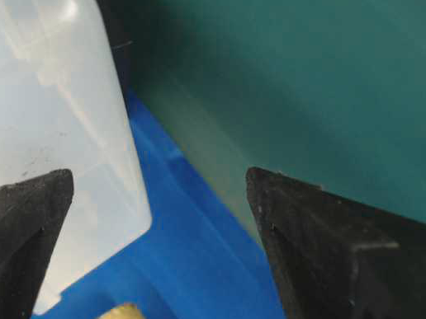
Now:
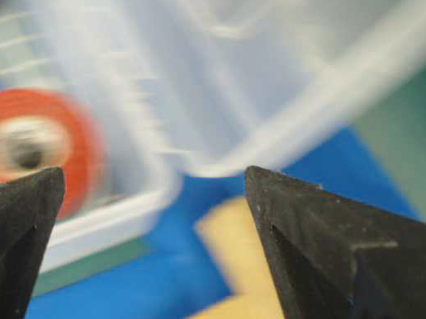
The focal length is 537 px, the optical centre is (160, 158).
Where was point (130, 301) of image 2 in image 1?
out of view
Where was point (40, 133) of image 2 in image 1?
out of view
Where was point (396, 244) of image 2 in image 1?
on the gripper
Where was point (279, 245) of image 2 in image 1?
on the gripper
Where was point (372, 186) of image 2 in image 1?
hidden
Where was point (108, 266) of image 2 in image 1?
out of view
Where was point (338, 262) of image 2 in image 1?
on the gripper
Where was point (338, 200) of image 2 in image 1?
on the gripper
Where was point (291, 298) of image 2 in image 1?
on the gripper
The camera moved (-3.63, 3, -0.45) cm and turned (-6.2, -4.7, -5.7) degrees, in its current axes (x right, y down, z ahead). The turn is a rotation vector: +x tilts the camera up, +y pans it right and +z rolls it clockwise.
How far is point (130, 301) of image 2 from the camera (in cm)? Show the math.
In image 1: out of view, so can't triangulate
Estimated depth ≈ 33.2 cm
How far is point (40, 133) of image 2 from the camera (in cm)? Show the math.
In image 1: out of view, so can't triangulate
Estimated depth ≈ 30.1 cm
